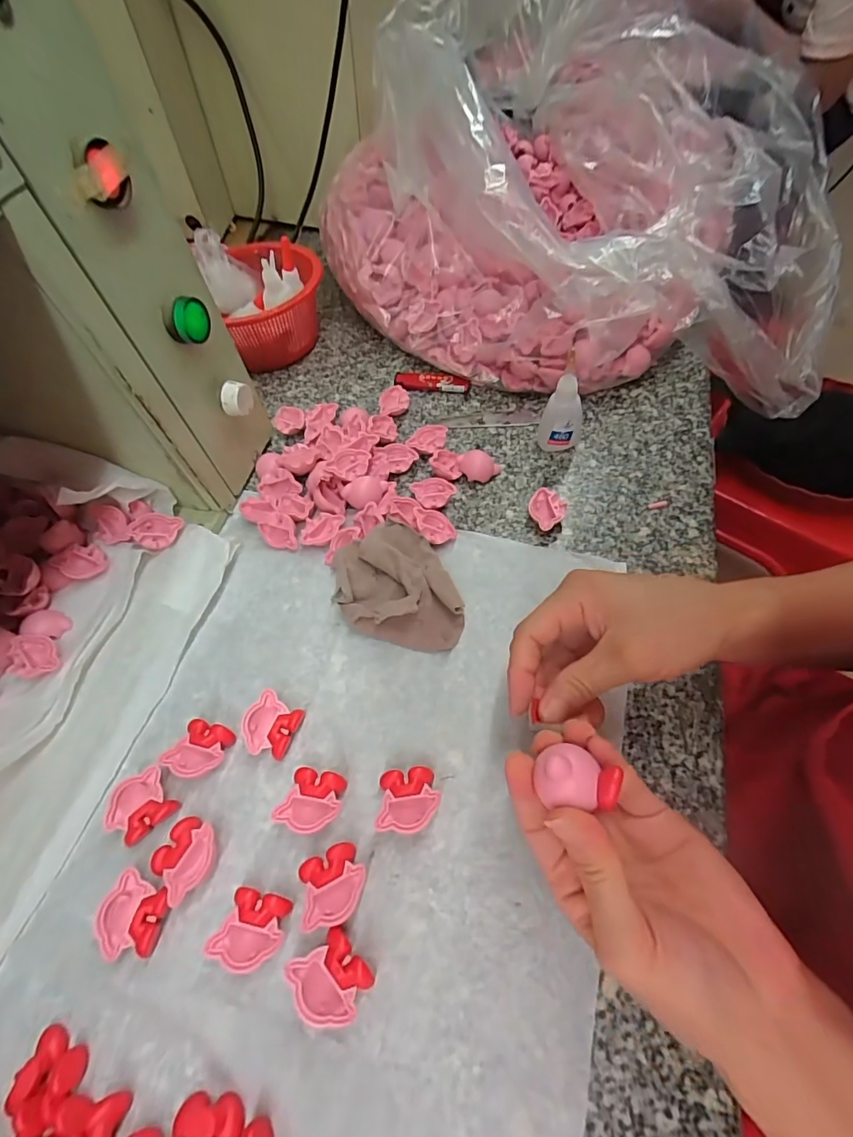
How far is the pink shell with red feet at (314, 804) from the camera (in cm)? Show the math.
Edges: (327, 770), (295, 832)
Actual size ≈ 4.1 cm
Apparent size = √((327 − 295)² + (832 − 770)²) = 70 px
Focal length ≈ 480 px
Depth = focal length × actual size / apparent size = 480 × 4.1 / 70 = 28.1 cm
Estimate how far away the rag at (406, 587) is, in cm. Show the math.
Edges: (334, 600), (462, 600)
Actual size ≈ 9.3 cm
Apparent size = 462 − 334 = 128 px
Depth = focal length × actual size / apparent size = 480 × 9.3 / 128 = 34.9 cm
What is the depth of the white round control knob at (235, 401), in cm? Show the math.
Edges: (236, 381), (236, 417)
Actual size ≈ 2.8 cm
Apparent size = 417 − 381 = 36 px
Depth = focal length × actual size / apparent size = 480 × 2.8 / 36 = 37.3 cm
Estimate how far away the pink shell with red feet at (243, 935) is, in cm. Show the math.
Edges: (274, 893), (230, 972)
Actual size ≈ 4.7 cm
Apparent size = √((274 − 230)² + (972 − 893)²) = 90 px
Depth = focal length × actual size / apparent size = 480 × 4.7 / 90 = 25.1 cm
